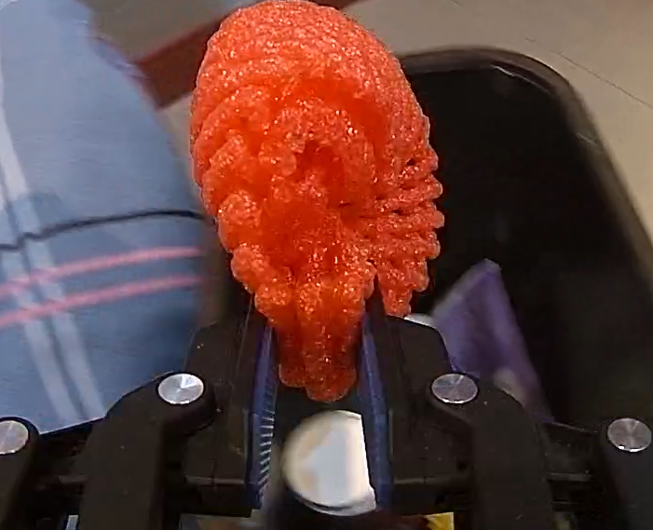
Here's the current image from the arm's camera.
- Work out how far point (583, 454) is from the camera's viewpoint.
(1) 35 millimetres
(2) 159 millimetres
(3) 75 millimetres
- 3
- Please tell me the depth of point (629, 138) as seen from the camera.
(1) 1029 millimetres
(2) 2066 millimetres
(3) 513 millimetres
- 1
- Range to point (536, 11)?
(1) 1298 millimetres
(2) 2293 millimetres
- 1
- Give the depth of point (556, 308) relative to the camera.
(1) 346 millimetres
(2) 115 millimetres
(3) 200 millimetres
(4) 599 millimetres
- 1
